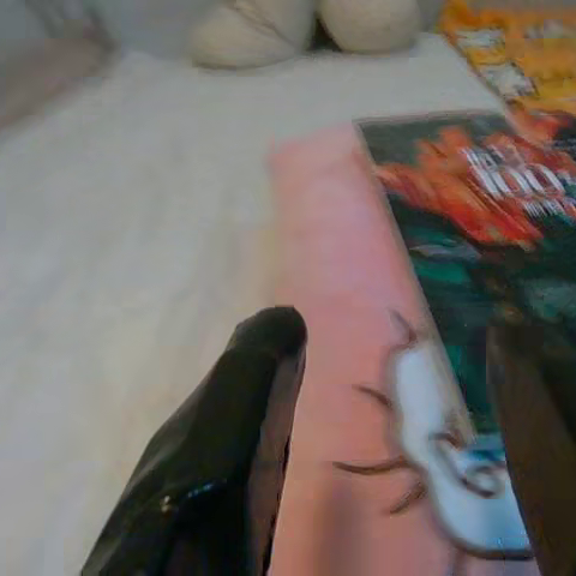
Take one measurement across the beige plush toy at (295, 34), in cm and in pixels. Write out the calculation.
Real size ≈ 46.9 cm
Endpoints: (193, 34), (417, 34)
Size in pixels = 417 − 193 = 224 px
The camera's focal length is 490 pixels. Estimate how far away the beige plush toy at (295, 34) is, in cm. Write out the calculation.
Depth = focal length × real size / size in pixels = 490 × 46.9 / 224 = 102.6 cm
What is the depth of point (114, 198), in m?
0.59
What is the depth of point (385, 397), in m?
0.18
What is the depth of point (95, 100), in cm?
92.0
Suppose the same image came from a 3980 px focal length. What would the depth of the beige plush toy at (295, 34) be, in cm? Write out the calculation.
Depth = focal length × real size / size in pixels = 3980 × 46.9 / 224 = 833.3 cm
